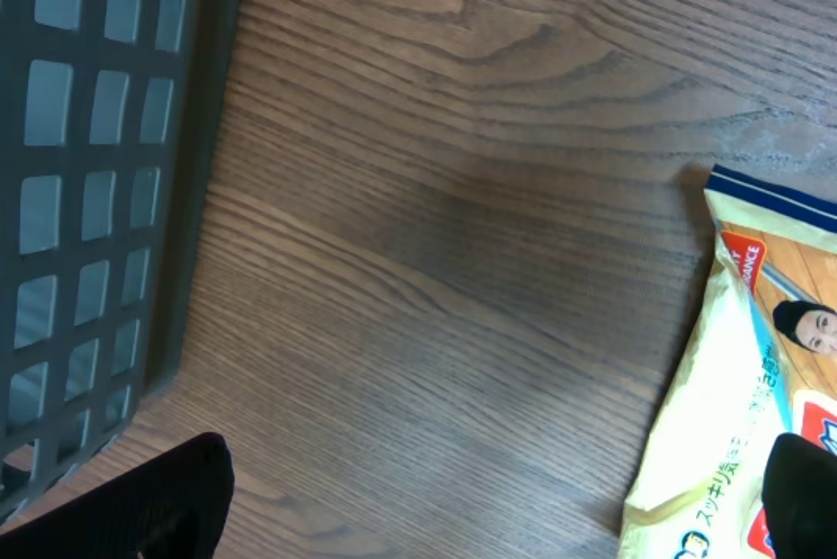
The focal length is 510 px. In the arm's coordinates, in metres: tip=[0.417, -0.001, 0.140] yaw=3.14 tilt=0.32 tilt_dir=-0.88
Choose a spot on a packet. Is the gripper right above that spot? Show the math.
Packet: pixel (836, 353)
Spot straight below the gripper: (552, 291)
Offset right in the picture ≈ 0.119 m
Offset up in the picture ≈ -0.019 m
Picture right, in the arm's axes = (cos(yaw), sin(yaw)) = (cos(3.14), sin(3.14)) = (-1.000, 0.002)
Picture up, in the arm's axes = (-sin(yaw), cos(yaw)) = (-0.002, -1.000)
Move = offset right · picture right + offset up · picture up = 0.119 · (-1.000, 0.002) + (-0.019) · (-0.002, -1.000) = (-0.119, 0.019) m
Goal = tip + move = (0.417, -0.001) + (-0.119, 0.019) = (0.298, 0.018) m
Distance to move = √((-0.119)² + 0.019²) = 0.121 m
Lined up (within 0.02 m)? 0.121 ≥ 0.02, so no
